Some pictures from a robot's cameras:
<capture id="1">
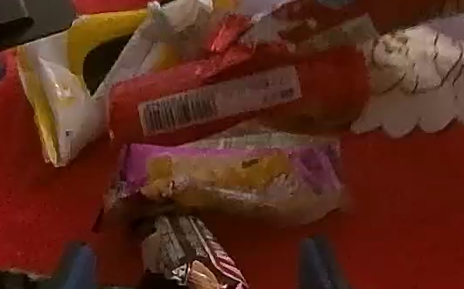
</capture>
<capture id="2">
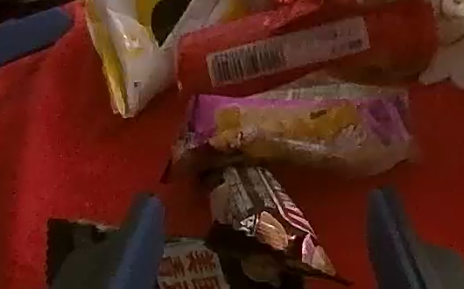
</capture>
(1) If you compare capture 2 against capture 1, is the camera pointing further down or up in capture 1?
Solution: up
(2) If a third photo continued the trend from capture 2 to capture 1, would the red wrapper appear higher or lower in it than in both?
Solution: lower
